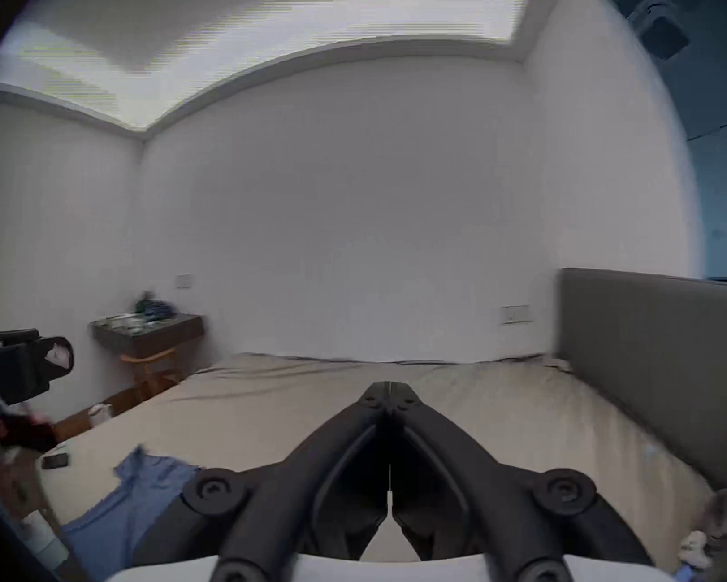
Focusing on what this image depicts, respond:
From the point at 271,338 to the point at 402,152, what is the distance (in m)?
1.324

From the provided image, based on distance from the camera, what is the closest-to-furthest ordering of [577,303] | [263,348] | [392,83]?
[577,303]
[392,83]
[263,348]

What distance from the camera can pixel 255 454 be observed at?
649 millimetres

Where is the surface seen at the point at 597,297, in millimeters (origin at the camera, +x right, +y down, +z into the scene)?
(948, 37, 741)

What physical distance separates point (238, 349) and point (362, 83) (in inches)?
73.29

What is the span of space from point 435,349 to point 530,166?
3.788ft

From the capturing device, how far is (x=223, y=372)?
1.233 metres

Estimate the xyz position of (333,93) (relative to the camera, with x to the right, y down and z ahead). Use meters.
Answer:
(-0.211, -1.179, 1.229)

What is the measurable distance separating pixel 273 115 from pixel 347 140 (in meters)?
0.573

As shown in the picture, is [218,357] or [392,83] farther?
[218,357]

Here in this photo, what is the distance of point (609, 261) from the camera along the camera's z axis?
2.406ft

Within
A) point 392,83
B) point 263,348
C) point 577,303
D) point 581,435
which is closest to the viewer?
point 581,435

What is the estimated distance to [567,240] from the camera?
1.047m

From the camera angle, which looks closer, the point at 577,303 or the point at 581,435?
the point at 581,435

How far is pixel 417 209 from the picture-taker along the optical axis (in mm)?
1239

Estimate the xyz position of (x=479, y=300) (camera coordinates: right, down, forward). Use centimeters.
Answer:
(60.0, 5.4, 123.3)

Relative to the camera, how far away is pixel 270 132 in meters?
1.336

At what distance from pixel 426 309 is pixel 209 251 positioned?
1439mm

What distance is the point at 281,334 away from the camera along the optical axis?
1.493 m

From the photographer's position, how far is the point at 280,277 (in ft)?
4.726

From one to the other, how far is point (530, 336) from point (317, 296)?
3.977ft

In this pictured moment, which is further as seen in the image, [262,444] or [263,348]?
[263,348]

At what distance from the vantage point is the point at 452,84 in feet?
3.586
